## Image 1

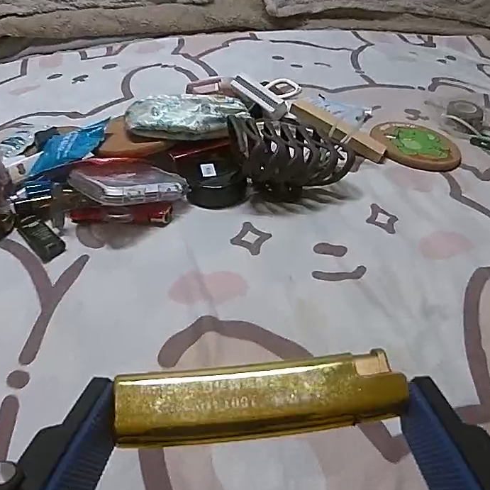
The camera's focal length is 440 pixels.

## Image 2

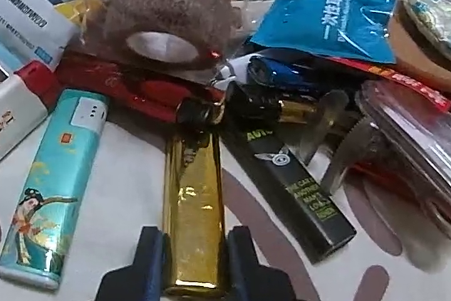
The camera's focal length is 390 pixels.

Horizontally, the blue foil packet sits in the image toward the right.
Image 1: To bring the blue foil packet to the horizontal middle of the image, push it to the right.
